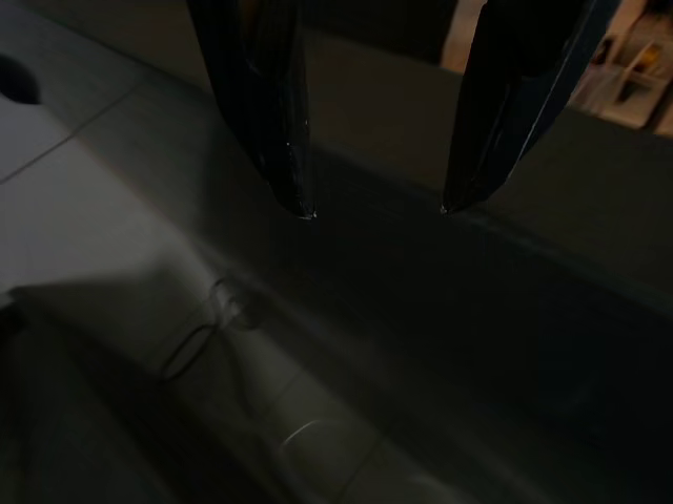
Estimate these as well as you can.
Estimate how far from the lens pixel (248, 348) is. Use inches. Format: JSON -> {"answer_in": 32.9}
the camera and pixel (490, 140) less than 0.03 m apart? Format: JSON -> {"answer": false}
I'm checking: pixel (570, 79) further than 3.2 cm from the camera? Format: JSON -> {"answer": true}
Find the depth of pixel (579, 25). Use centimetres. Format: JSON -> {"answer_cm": 6.2}
